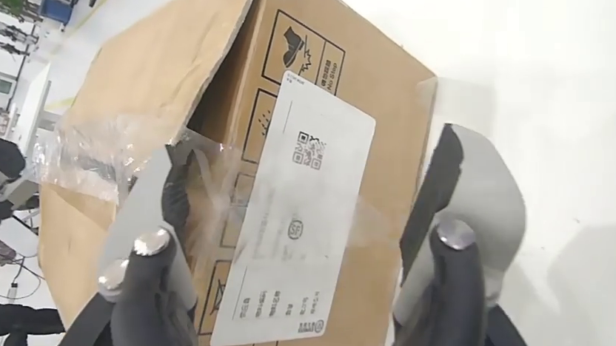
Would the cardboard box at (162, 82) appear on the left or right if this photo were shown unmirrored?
left
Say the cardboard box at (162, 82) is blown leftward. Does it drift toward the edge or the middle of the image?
the edge
